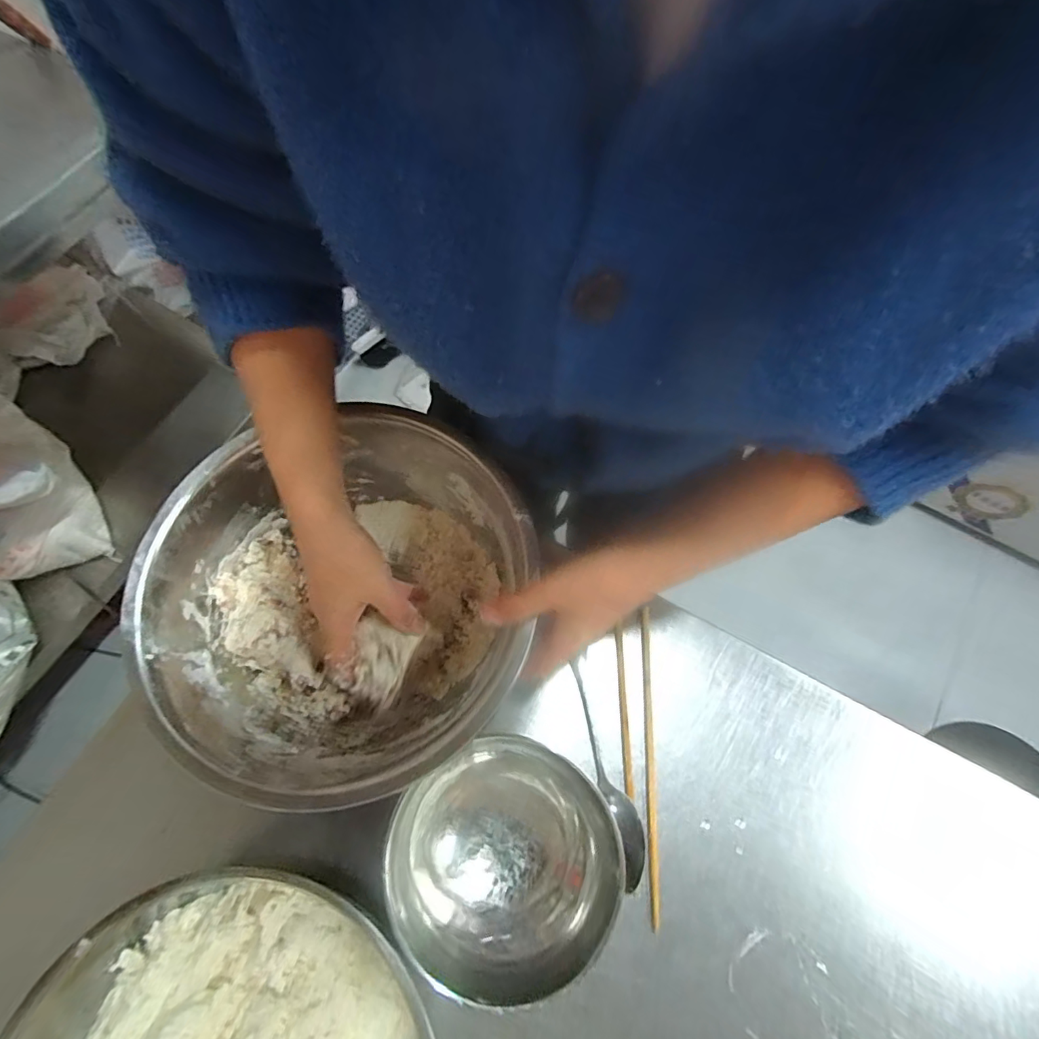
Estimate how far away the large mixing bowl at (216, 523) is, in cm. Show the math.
Edge pixels: (120, 623), (534, 623)
Actual size ≈ 32.1 cm
Apparent size = 534 − 120 = 414 px
Focal length ≈ 500 px
Distance from the camera = focal length × actual size / apparent size = 500 × 32.1 / 414 = 38.8 cm
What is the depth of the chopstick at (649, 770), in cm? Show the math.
Edge pixels: (645, 608), (655, 933)
Actual size ≈ 26.5 cm
Apparent size = √((655 − 645)² + (933 − 608)²) = 325 px
Distance from the camera = focal length × actual size / apparent size = 500 × 26.5 / 325 = 40.8 cm
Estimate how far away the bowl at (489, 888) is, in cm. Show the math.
Edge pixels: (503, 734), (503, 1010)
Actual size ≈ 19.9 cm
Apparent size = 1010 − 734 = 276 px
Distance from the camera = focal length × actual size / apparent size = 500 × 19.9 / 276 = 36.1 cm
